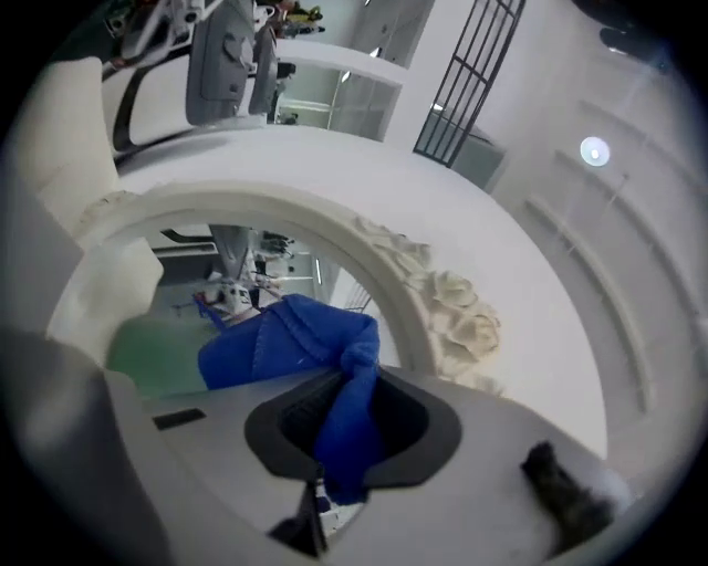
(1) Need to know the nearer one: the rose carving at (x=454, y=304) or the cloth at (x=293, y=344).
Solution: The cloth
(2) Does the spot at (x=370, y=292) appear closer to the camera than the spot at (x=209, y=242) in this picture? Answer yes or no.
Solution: Yes
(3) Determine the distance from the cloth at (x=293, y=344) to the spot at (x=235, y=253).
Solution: 97.4 cm
